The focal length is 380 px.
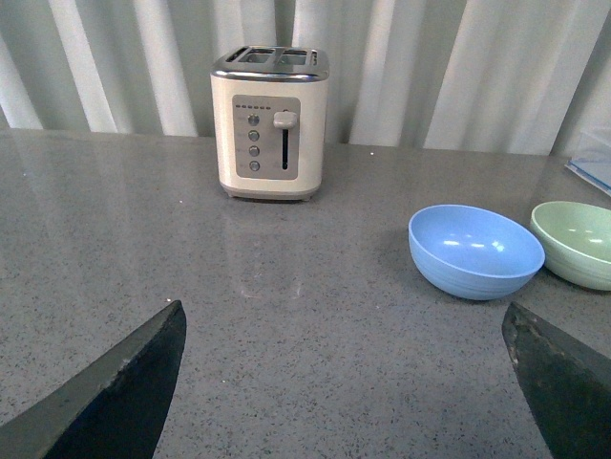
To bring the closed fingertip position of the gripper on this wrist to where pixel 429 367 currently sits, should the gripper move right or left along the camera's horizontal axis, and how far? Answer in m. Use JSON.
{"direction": "right", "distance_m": 0.096}

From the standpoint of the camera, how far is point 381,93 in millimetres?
720

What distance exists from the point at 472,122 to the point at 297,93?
0.474 m

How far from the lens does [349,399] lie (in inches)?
11.51

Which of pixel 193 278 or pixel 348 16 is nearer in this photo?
pixel 193 278

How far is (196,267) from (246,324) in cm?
10.7

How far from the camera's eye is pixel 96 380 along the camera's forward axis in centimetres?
6.9

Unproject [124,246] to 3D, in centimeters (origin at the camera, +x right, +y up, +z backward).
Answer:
(-21.5, -1.3, -45.3)

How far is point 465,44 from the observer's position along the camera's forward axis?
66.6cm

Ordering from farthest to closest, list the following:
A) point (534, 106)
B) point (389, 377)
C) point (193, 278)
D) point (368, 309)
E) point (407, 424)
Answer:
point (534, 106) → point (193, 278) → point (368, 309) → point (389, 377) → point (407, 424)

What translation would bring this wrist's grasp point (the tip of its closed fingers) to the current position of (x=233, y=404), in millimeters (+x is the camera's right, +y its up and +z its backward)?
(-63, -106, -184)

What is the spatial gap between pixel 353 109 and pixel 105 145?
0.492m

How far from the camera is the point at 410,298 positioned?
392 mm

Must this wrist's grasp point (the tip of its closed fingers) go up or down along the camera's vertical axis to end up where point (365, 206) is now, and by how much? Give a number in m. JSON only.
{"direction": "up", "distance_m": 0.064}

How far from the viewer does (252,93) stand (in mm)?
456

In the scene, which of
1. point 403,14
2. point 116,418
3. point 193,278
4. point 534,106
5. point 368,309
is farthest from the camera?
point 534,106

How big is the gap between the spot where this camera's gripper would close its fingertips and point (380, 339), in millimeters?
260

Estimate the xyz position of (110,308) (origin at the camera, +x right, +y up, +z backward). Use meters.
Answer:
(-0.187, -0.070, -0.364)

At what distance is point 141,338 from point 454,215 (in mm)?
428

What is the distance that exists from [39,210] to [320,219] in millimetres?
385

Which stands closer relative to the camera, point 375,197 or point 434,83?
point 375,197

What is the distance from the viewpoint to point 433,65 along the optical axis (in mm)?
715

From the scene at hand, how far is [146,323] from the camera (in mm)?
88

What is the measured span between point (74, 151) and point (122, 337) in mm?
520

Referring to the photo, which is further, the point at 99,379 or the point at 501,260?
the point at 501,260

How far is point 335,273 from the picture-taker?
422 millimetres

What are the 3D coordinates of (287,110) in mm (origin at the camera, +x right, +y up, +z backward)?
(-21, 153, -466)
